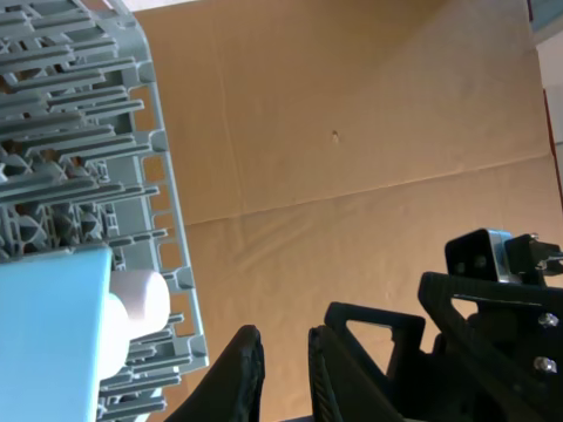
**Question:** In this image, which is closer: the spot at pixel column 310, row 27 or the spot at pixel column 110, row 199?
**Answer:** The spot at pixel column 110, row 199

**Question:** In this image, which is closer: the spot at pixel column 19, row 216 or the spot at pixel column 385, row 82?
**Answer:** The spot at pixel column 19, row 216

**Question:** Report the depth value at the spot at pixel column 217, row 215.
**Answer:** 28.2in

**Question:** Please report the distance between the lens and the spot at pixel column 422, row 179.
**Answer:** 28.7in

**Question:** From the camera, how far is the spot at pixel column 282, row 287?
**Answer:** 28.4in

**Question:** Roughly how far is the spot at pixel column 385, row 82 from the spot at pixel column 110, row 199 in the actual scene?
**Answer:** 21.0in

